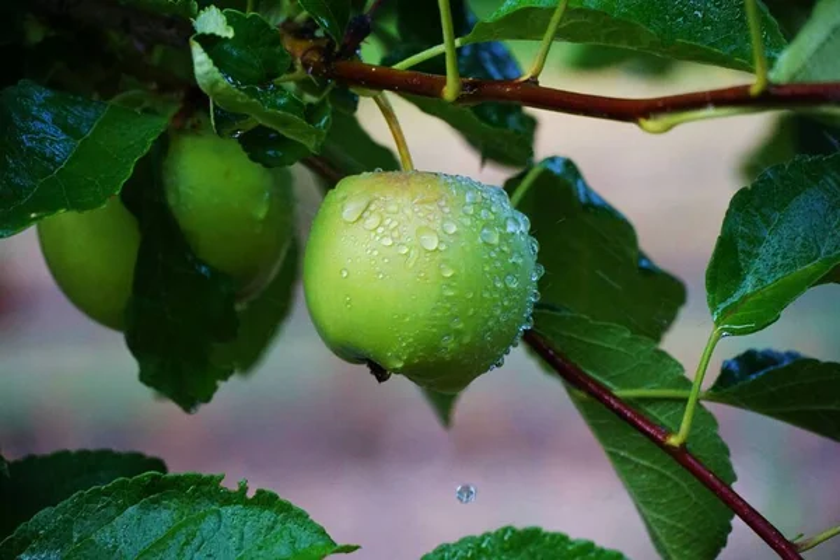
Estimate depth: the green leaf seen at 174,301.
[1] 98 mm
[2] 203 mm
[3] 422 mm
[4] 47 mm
3
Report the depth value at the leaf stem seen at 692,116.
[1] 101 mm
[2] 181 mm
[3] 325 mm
3
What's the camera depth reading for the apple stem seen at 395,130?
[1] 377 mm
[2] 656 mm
1
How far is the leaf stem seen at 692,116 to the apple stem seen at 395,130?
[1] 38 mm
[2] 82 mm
2
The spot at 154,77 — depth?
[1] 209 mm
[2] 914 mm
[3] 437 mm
3
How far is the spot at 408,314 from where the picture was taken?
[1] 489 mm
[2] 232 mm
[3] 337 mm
3
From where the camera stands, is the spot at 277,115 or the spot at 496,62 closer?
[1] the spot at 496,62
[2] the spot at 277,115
2
